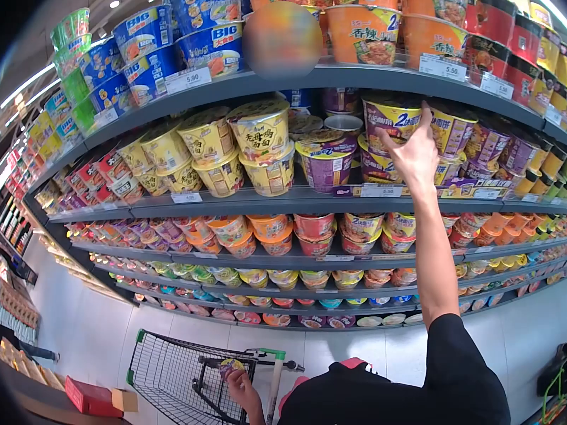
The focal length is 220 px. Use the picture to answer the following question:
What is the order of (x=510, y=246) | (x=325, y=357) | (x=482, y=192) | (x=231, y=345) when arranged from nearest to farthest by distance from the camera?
1. (x=482, y=192)
2. (x=510, y=246)
3. (x=325, y=357)
4. (x=231, y=345)

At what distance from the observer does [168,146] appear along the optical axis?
46.6 cm

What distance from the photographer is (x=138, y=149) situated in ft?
1.62

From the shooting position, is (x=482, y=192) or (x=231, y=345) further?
(x=231, y=345)

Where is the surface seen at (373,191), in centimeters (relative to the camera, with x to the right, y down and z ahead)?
(20.6, -5.0, 47.5)

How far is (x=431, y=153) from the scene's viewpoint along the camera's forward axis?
319 millimetres

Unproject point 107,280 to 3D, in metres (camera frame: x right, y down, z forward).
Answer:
(-1.603, 0.572, 1.418)

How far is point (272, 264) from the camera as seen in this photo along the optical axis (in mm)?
756

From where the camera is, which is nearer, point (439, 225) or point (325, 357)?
point (439, 225)

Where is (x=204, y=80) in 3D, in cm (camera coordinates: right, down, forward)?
(-14.6, -23.4, 32.1)

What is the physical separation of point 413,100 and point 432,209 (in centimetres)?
23.7

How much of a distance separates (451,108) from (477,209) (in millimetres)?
343

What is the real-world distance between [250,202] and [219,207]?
0.10 meters

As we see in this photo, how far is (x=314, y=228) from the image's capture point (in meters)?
0.65

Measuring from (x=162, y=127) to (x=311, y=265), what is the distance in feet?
2.10

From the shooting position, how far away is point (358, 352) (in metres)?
1.23

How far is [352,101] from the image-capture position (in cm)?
55.0

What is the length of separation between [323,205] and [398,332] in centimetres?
124.2

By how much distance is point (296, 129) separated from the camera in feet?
1.83

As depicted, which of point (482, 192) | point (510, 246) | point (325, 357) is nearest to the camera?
point (482, 192)

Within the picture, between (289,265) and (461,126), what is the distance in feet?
2.16

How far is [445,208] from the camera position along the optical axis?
0.51 meters

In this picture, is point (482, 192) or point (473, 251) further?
point (473, 251)
